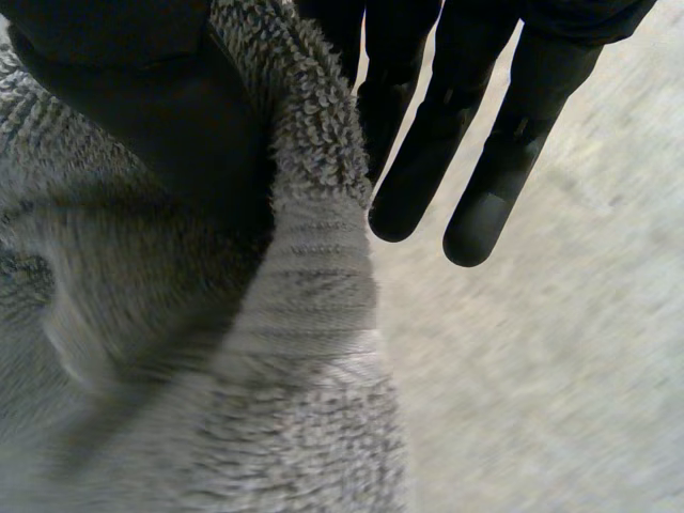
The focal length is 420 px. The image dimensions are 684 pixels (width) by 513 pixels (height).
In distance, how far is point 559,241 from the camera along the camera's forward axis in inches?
22.79

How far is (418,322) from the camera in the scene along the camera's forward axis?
0.597m

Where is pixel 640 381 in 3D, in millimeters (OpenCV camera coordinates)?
(397, 168, 548)

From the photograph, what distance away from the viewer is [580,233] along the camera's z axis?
0.575 m

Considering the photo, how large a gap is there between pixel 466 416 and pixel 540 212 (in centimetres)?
30.1

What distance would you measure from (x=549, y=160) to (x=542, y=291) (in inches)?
7.24

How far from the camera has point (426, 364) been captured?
0.590 m

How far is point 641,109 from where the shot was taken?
22.78 inches

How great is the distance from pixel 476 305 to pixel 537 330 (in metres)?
0.087

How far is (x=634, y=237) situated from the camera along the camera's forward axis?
565 mm

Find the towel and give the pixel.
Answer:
(214,386)

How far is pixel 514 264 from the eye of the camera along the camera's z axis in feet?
1.919

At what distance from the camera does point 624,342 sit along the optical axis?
1.820ft

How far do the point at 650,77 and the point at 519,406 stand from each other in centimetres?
49.1

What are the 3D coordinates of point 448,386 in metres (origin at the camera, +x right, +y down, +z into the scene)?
(0.153, 0.185, 0.583)
